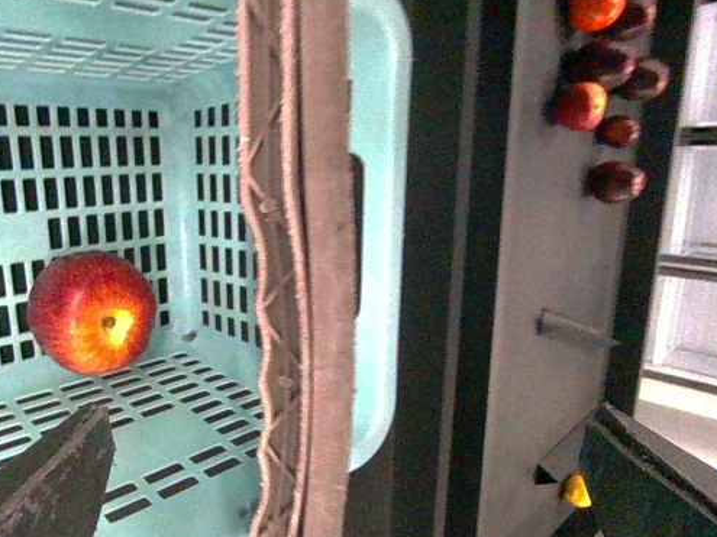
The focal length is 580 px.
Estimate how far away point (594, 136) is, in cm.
109.2
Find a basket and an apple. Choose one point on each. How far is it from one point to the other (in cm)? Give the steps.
Basket: at (32, 102), depth ≈ 36.7 cm
Apple: at (90, 304), depth ≈ 37.2 cm
Gap in the image plane ≈ 13.5 cm
Depth gap = 37.2 − 36.7 = 0.5 cm
Distance = √(gap in the image plane² + depth gap²) = √(13.5² + 0.5²) = 13.5 cm
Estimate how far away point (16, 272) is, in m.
0.38
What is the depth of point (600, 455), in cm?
9.6
